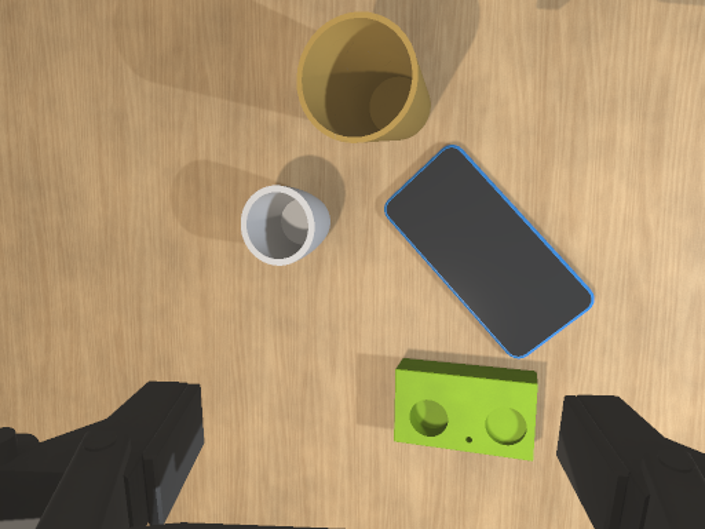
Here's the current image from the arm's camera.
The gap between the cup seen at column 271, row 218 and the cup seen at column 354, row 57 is 0.054 meters.
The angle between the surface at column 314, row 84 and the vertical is 5 degrees.
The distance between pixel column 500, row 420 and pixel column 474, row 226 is 0.134 meters.
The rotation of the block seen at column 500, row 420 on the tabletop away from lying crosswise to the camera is 1 degree.
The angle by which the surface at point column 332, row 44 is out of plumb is 5 degrees.
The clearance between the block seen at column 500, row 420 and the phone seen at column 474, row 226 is 0.010 meters.
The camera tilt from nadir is 18 degrees.
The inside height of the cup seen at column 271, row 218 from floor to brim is 0.046 meters.
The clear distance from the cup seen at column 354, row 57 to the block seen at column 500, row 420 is 0.157 meters.
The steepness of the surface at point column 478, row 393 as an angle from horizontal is 0 degrees.
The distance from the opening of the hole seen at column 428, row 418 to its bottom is 0.014 meters.
